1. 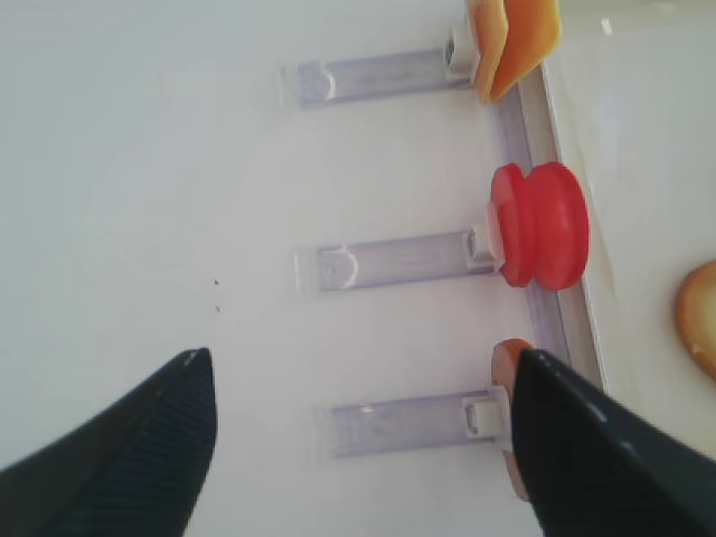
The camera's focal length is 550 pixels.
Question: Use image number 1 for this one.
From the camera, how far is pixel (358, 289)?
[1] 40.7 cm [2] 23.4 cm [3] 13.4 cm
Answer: 1

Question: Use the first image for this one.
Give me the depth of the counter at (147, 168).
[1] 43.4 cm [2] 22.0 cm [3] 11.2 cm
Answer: 1

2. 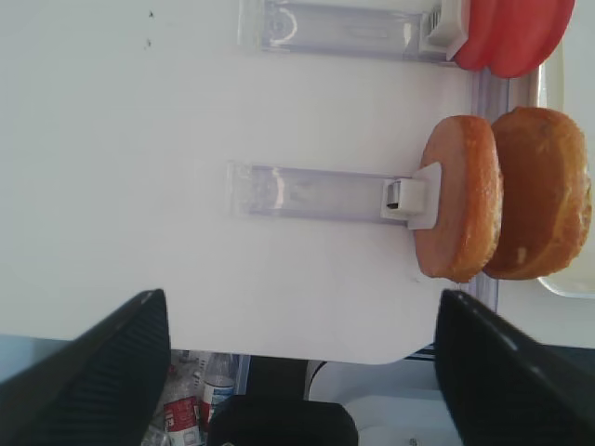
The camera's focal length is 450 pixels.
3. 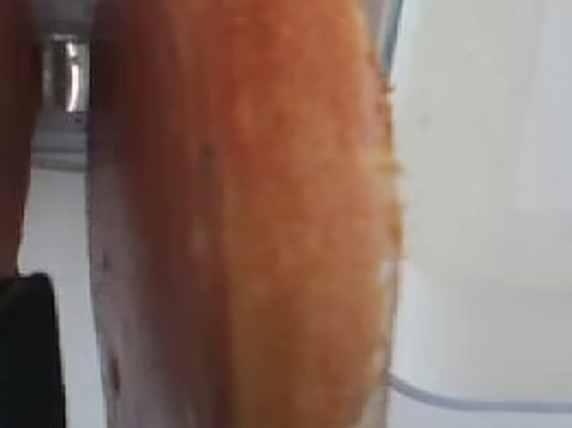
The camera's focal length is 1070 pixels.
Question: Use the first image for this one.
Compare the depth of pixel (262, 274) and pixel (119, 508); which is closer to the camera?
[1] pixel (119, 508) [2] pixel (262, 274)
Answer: 1

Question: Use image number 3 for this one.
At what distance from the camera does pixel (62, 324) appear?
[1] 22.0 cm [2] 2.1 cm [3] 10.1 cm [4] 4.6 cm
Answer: 1

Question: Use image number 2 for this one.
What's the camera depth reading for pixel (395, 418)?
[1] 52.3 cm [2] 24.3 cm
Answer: 1

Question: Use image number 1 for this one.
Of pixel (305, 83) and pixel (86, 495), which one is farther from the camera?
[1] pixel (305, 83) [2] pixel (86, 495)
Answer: 1

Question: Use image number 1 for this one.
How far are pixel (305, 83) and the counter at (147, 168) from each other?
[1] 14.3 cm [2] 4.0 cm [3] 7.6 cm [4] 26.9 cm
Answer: 1

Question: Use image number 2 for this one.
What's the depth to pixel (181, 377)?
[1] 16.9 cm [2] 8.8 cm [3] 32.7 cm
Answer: 3

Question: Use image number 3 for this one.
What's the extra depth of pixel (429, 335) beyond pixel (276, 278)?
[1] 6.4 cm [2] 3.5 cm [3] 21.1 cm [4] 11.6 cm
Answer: 4

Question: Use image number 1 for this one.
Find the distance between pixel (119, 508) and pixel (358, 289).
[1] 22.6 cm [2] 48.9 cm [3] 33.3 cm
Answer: 3

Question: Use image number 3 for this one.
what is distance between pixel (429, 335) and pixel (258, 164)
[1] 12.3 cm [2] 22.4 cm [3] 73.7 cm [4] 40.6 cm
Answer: 1

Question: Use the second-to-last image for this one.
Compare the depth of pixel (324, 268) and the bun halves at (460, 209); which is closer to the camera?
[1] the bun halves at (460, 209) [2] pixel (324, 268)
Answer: 1

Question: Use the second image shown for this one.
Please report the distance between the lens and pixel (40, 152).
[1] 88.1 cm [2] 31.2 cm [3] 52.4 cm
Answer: 2

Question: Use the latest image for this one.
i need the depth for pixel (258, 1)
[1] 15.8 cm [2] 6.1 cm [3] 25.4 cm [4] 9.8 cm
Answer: 4

